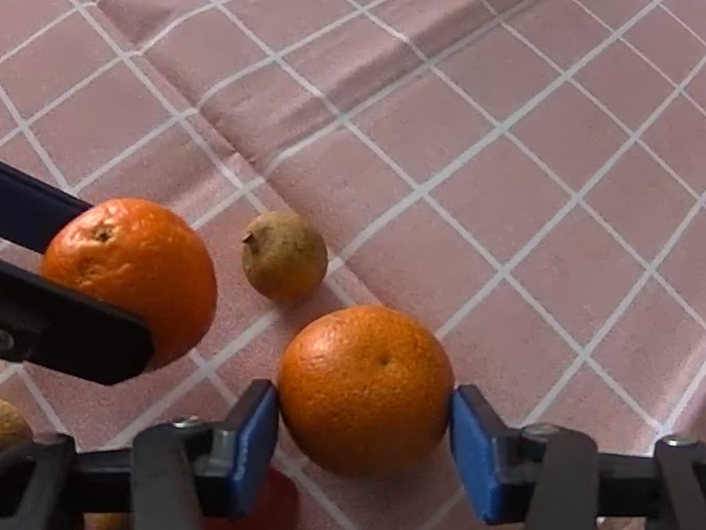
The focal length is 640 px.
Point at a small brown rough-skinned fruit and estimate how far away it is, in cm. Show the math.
Pixel: (285, 254)
Endpoints: (243, 234), (323, 279)
Span in the image = sqrt((323 - 243)^2 + (279 - 234)^2) = 92 px
Actual span ≈ 2.7 cm
Depth = focal length * actual span / span in the image = 640 * 2.7 / 92 = 18.8 cm
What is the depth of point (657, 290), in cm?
21.7
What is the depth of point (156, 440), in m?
0.093
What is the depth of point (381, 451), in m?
0.135
